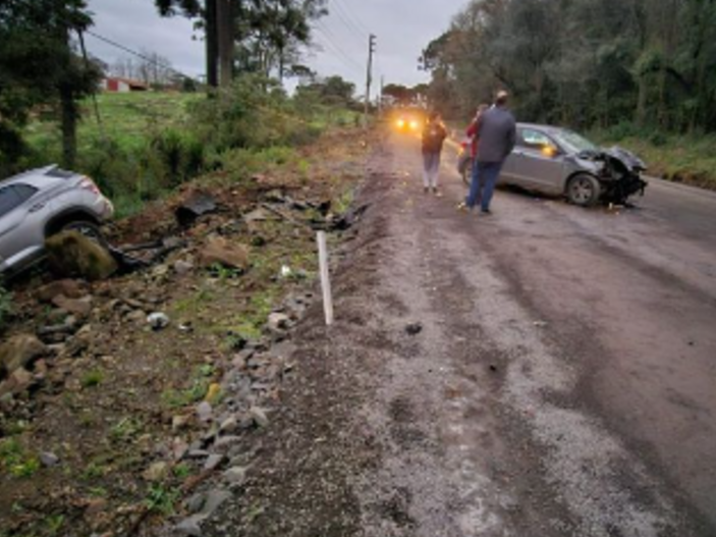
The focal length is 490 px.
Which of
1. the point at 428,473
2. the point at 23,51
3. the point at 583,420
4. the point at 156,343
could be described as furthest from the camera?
the point at 23,51

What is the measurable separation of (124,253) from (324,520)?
725 centimetres

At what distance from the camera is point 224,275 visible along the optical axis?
6.89 meters

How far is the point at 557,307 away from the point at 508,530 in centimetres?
324

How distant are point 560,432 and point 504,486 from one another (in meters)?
0.72

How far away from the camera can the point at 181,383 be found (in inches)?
175

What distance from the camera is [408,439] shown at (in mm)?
3229

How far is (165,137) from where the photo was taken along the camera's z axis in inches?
679

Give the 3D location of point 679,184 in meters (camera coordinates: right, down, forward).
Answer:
(10.69, -2.78, 17.90)

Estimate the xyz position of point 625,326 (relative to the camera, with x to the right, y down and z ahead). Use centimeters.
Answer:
(253, 56, 500)

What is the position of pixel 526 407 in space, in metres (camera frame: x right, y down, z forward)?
(1.18, 0.99, 3.63)

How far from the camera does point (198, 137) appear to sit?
1932cm

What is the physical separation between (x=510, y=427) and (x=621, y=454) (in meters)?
0.64

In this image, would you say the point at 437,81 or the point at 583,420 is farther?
the point at 437,81

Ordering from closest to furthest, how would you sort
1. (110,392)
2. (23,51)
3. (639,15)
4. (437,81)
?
1. (110,392)
2. (23,51)
3. (639,15)
4. (437,81)

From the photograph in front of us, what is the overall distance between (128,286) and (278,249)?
2360mm

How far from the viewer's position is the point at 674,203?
42.3 feet

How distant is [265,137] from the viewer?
2067 centimetres

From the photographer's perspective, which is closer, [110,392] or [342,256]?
[110,392]

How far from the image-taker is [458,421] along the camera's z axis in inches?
135

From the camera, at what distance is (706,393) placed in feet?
12.9

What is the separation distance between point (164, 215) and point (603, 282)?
9.36m

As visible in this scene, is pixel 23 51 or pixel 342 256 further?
pixel 23 51
